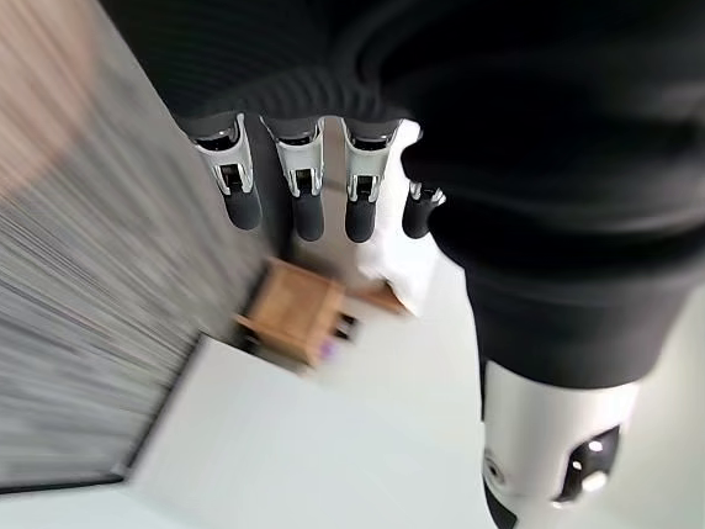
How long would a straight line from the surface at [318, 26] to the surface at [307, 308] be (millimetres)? 1506 millimetres
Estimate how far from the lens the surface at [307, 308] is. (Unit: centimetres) 154.7 centimetres
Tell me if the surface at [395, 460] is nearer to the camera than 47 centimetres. no
